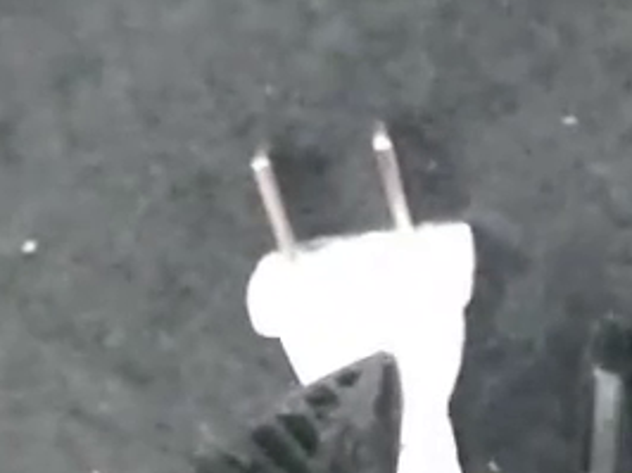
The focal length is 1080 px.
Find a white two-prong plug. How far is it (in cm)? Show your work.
Location: (340, 300)
Edges: (254, 321), (465, 329)
Size in the image = sqrt((465 - 254)^2 + (329 - 321)^2) = 211 px
Real size ≈ 2.3 cm
Distance = focal length * real size / size in the image = 1080 * 2.3 / 211 = 11.8 cm
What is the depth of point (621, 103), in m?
0.106
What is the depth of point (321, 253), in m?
0.113
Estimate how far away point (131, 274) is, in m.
0.115
